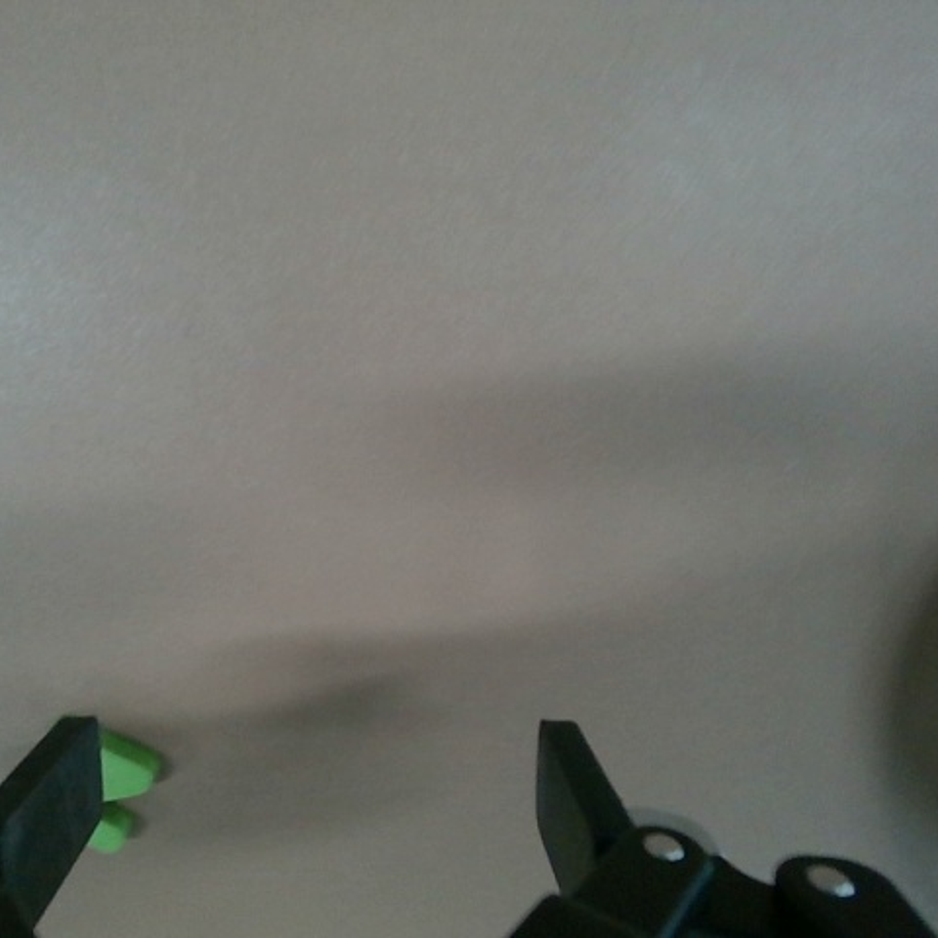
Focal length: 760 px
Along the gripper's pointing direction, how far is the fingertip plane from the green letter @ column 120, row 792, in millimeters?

41 mm more.

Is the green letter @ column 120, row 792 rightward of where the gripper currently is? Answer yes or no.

no

